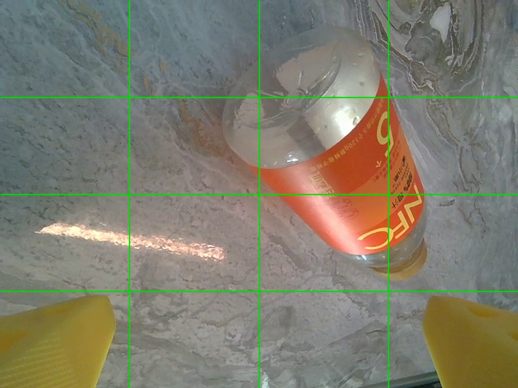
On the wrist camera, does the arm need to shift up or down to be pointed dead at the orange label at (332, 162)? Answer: Up.
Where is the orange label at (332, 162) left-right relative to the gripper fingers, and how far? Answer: 2.2 cm right.
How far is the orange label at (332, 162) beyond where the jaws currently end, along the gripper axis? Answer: ~3.4 cm.
